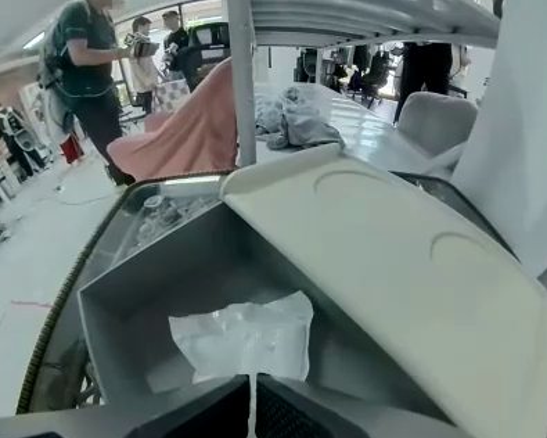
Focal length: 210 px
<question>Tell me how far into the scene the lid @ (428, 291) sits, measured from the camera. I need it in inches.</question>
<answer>3.7 in</answer>
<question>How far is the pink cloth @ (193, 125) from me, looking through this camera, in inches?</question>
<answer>33.7 in</answer>
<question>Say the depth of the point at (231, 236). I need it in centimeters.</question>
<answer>18.3 cm</answer>
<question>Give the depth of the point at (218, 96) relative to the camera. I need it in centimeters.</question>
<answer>83.7 cm</answer>
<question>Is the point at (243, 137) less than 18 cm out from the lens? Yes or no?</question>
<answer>No</answer>
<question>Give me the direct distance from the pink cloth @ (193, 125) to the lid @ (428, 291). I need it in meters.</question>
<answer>0.976 m</answer>
